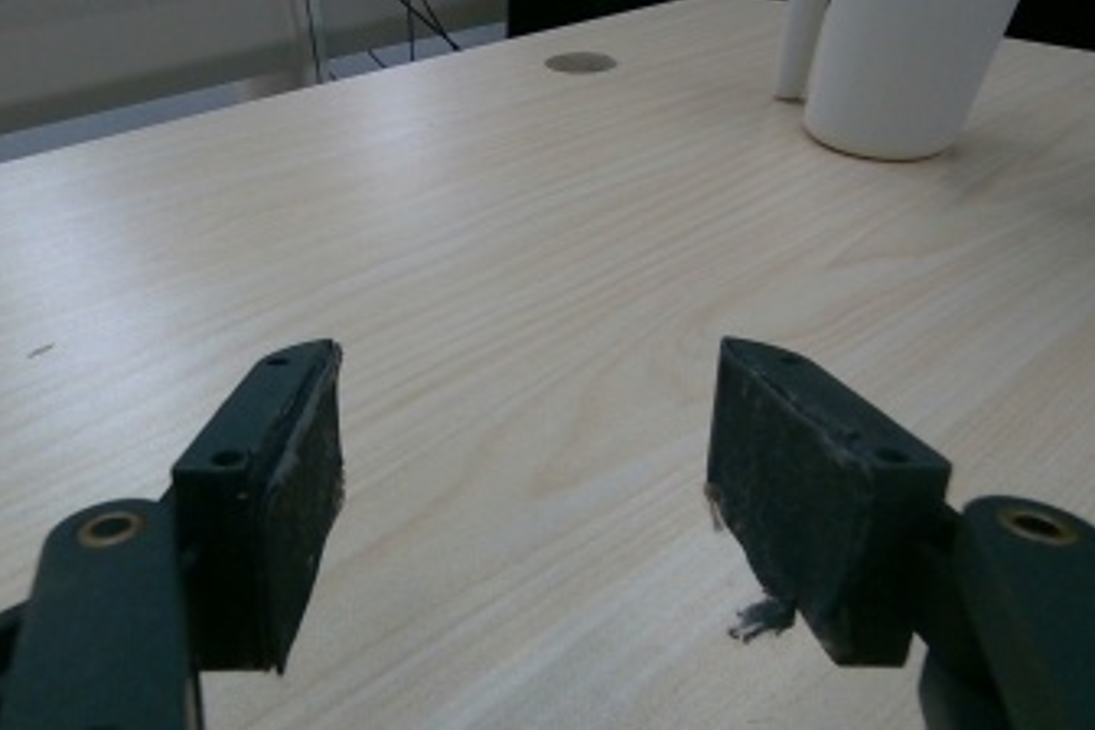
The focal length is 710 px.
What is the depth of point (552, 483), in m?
0.184
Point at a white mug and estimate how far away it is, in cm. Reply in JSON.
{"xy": [901, 40], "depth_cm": 30.0}
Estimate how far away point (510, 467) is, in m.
0.189
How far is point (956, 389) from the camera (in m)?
0.206
